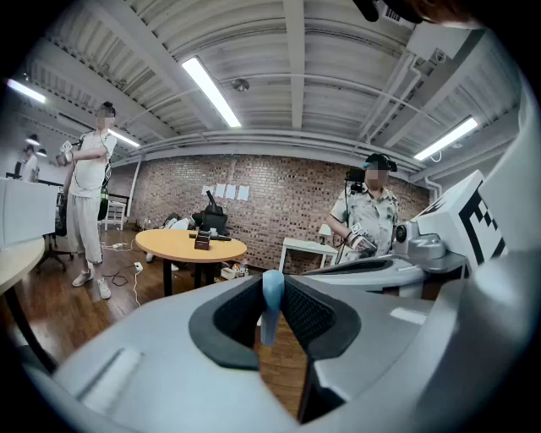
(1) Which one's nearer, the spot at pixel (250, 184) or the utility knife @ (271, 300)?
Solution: utility knife @ (271, 300)
